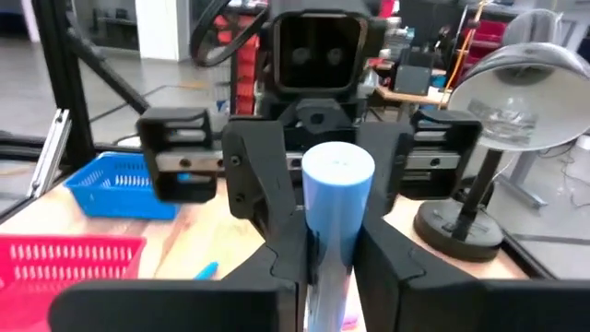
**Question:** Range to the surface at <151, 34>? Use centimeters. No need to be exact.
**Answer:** approximately 483 centimeters

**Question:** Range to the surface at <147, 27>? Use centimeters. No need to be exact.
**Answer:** approximately 478 centimeters

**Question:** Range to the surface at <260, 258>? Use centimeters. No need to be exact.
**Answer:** approximately 7 centimeters

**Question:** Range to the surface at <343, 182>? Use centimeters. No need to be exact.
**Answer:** approximately 7 centimeters

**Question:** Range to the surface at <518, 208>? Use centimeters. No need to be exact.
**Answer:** approximately 233 centimeters

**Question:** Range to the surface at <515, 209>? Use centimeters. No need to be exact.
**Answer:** approximately 231 centimeters

